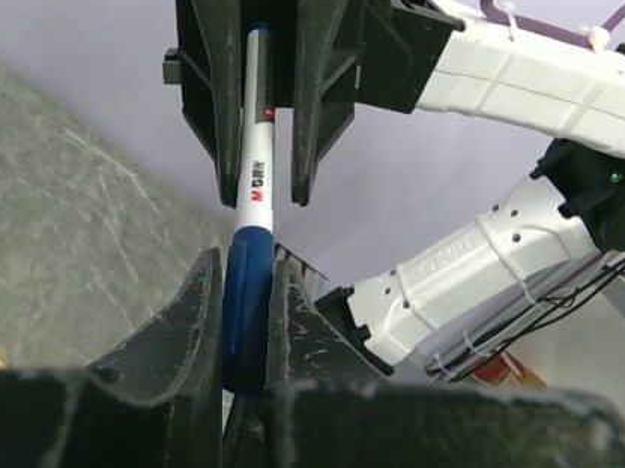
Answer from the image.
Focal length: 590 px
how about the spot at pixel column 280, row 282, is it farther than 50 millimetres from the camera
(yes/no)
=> Yes
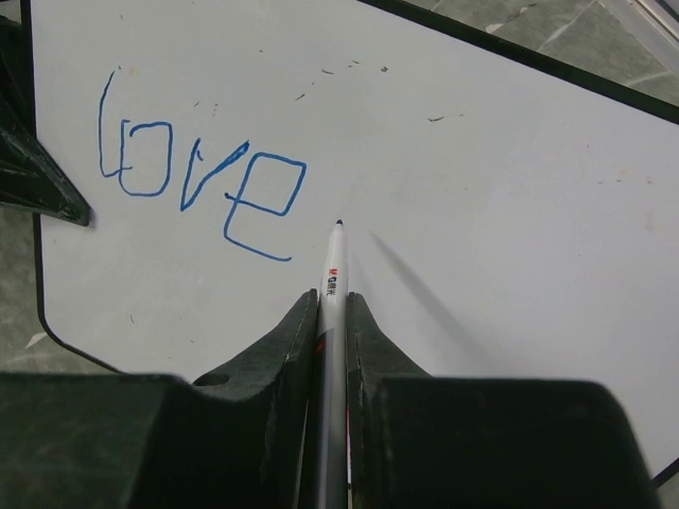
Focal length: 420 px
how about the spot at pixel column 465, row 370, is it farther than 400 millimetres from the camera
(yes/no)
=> No
